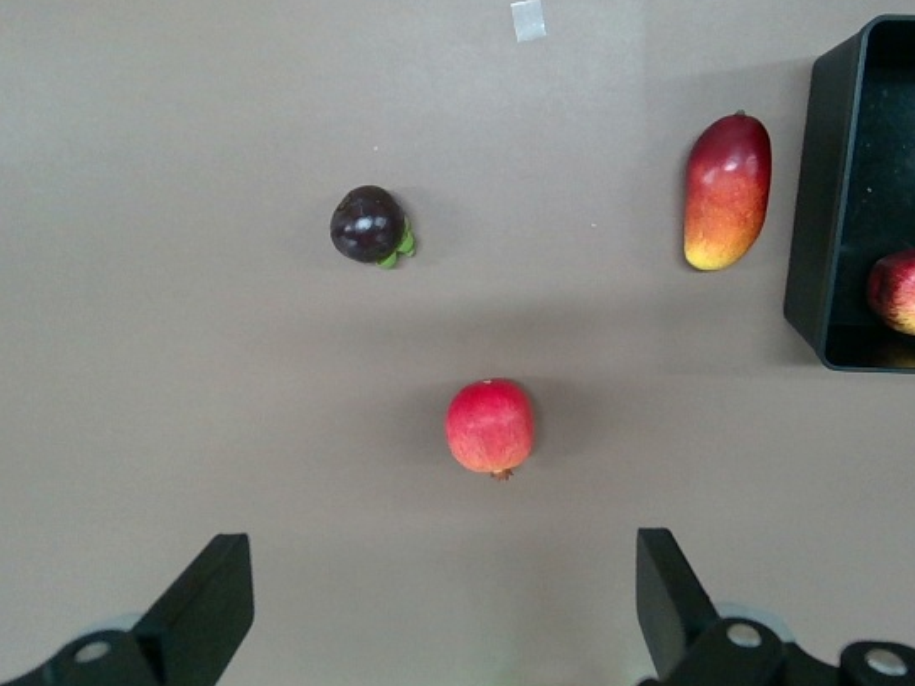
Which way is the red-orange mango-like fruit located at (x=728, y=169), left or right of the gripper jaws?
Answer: Right
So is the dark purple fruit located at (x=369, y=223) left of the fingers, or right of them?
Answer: Left
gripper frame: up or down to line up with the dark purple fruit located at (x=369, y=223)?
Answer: Up
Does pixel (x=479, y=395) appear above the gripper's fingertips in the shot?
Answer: Yes
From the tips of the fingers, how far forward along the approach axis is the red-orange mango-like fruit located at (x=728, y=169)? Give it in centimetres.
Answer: 33.1 cm
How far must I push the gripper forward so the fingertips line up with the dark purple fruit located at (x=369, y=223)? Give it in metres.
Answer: 0.355 m
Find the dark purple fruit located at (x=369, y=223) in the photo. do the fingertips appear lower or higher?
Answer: Lower
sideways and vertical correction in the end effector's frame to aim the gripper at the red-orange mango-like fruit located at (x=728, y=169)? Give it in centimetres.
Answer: Right: 18.7 cm, then up: 13.0 cm
